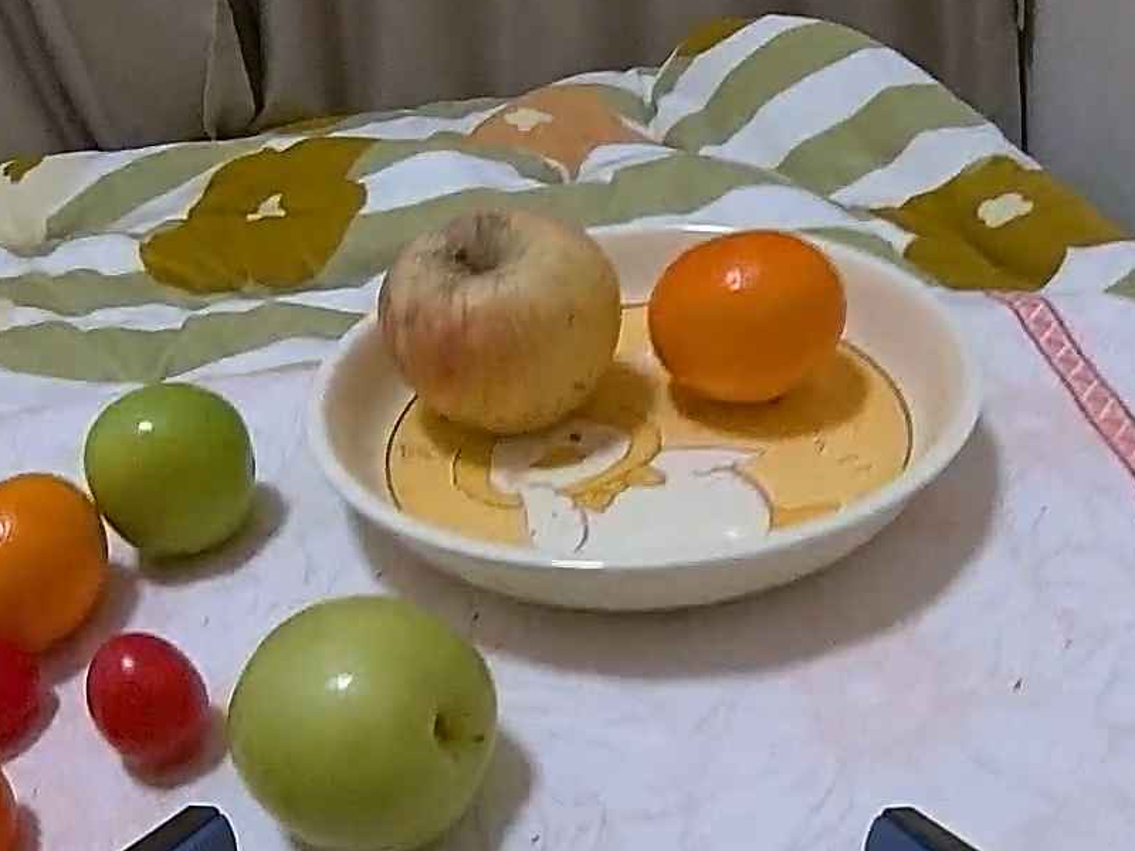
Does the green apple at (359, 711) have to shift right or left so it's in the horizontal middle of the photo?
right
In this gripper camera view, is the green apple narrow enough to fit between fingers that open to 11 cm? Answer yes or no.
yes
